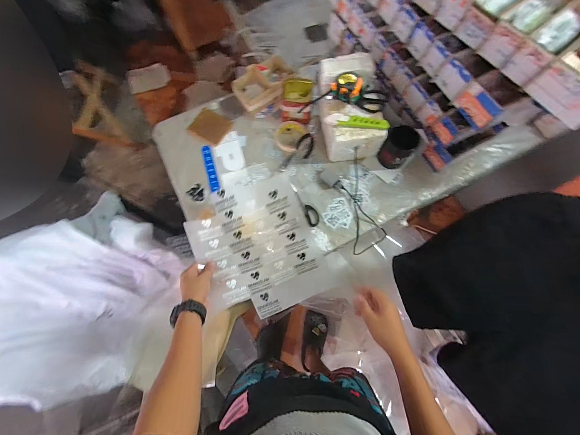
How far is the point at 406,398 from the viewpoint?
1.308ft

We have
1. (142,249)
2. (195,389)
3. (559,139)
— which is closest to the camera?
(195,389)

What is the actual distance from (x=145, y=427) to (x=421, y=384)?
385mm

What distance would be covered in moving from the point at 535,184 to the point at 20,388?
1918mm

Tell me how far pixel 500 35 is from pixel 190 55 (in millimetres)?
2091

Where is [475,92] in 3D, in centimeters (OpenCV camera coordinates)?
(40.7, -27.4, 55.5)

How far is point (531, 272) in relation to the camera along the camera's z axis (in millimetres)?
565

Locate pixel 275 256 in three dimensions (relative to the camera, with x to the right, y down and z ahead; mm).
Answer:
(-37, 100, 641)

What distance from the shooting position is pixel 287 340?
1.291m

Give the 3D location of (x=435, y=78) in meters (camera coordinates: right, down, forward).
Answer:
(0.357, -0.341, 0.623)

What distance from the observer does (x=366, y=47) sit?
2.552 feet

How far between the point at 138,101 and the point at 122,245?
1.437 m

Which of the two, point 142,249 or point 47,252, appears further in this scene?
point 142,249

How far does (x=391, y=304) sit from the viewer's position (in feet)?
1.561

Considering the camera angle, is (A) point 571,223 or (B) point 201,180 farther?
(B) point 201,180

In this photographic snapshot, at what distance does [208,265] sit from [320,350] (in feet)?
2.947

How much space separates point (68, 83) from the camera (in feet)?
4.768

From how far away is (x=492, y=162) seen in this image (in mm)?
747

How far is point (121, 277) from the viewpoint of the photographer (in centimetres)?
81.7

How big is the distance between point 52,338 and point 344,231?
0.882 m

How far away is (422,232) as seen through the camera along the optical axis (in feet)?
4.564

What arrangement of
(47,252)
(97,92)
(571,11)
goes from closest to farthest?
(571,11), (47,252), (97,92)
